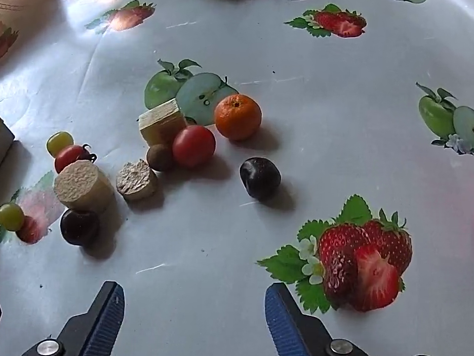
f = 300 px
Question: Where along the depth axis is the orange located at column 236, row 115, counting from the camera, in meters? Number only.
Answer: 0.211

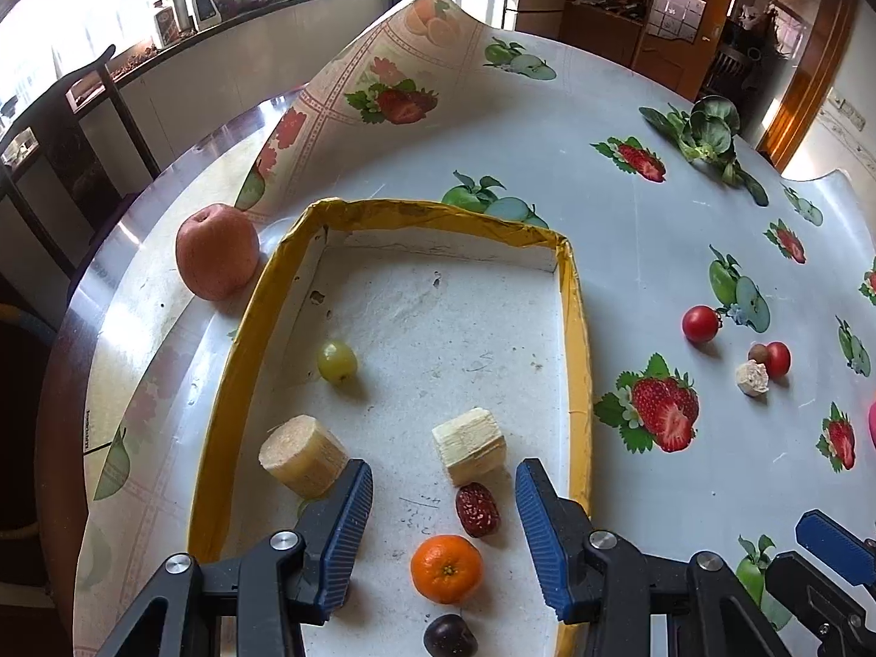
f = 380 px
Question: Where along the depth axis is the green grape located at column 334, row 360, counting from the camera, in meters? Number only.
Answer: 0.212

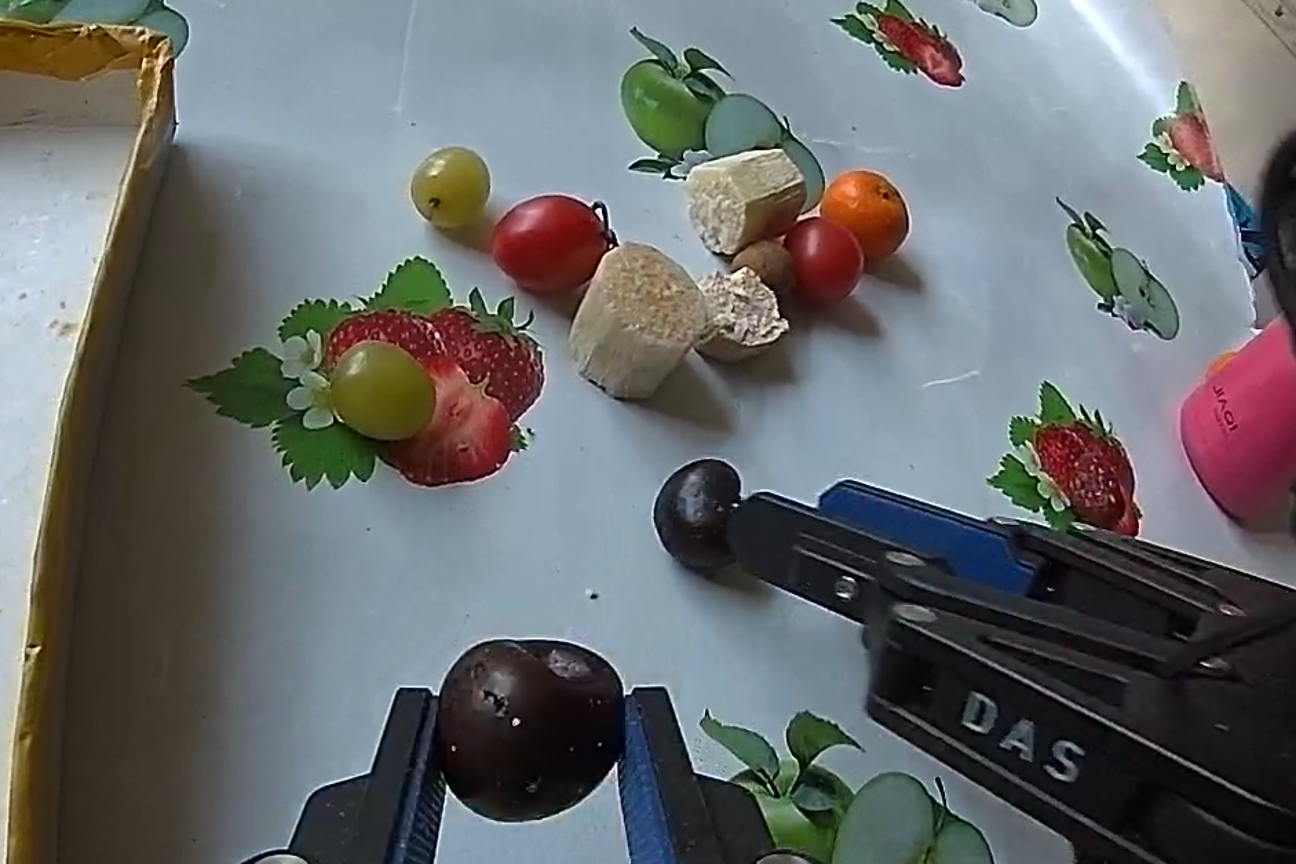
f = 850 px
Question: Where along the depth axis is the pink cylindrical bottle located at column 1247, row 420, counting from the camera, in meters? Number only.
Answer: 0.279

